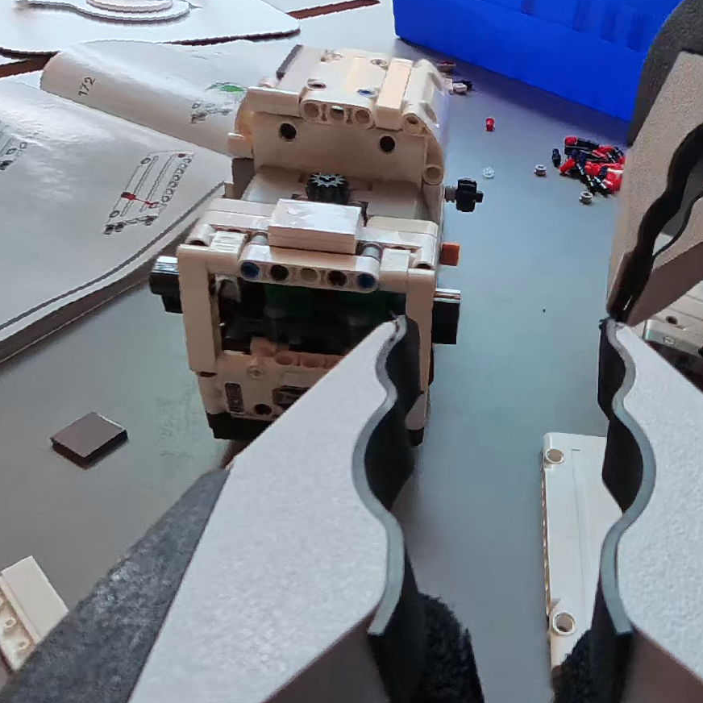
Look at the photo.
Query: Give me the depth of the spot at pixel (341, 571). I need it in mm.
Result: About 79 mm from the camera.
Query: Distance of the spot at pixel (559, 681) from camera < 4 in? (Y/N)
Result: N
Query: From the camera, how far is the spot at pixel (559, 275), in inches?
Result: Around 12.6 in.
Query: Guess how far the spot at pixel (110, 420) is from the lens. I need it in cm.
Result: About 24.9 cm from the camera.
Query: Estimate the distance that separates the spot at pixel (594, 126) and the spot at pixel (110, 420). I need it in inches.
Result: I get 15.8 in.
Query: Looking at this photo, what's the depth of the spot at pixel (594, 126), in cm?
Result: Roughly 47.6 cm.
